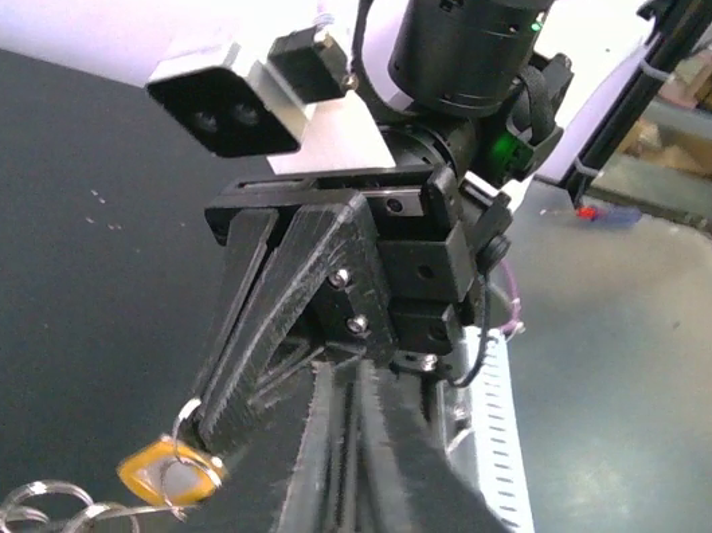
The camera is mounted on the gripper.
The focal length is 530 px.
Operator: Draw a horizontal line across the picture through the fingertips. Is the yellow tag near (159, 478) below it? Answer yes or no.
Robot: Yes.
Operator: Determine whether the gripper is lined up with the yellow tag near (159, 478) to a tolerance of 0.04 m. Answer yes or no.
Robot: No
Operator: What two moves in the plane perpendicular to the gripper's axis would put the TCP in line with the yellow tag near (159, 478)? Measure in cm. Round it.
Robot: The gripper should go 5 cm left and 7 cm down.
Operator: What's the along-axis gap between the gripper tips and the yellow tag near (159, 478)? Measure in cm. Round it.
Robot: Around 3 cm forward.
